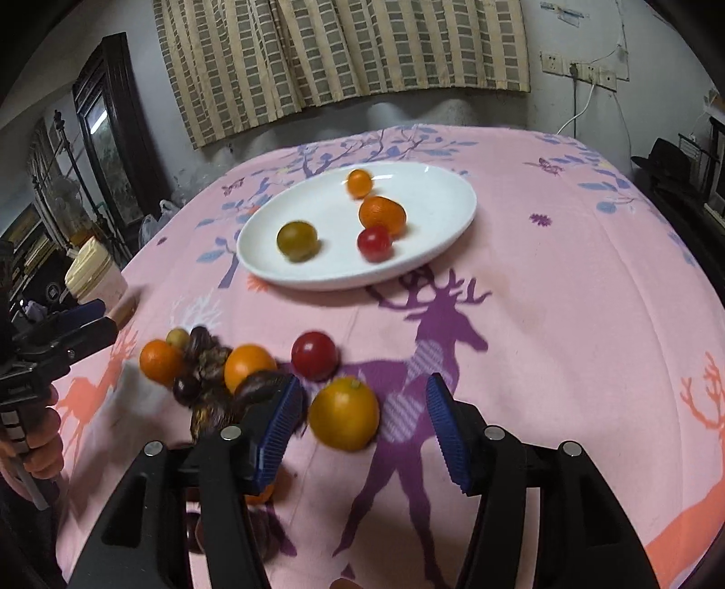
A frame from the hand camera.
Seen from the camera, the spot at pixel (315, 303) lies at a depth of 227mm.
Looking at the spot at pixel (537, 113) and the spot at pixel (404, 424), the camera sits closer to the spot at pixel (404, 424).
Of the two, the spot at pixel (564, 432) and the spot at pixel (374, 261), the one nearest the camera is the spot at pixel (564, 432).
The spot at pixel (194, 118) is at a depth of 880mm.
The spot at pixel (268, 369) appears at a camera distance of 153mm.
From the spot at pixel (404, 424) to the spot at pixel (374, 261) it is 137mm.
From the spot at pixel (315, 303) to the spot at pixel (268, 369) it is 85mm.
